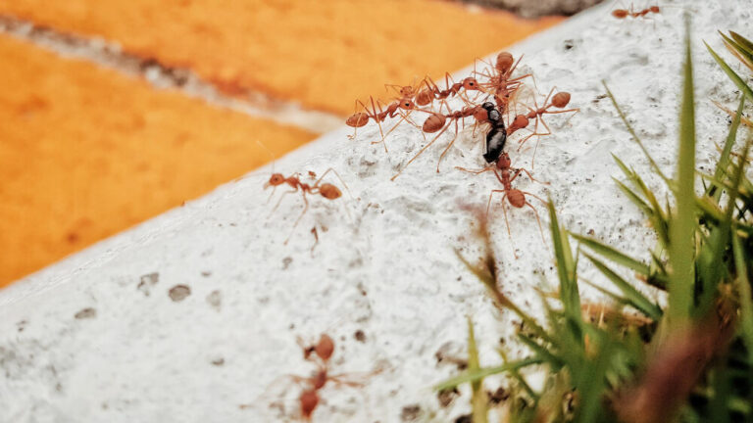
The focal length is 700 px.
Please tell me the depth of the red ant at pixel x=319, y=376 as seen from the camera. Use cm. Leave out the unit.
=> 6.6
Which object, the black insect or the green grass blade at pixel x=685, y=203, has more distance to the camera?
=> black insect
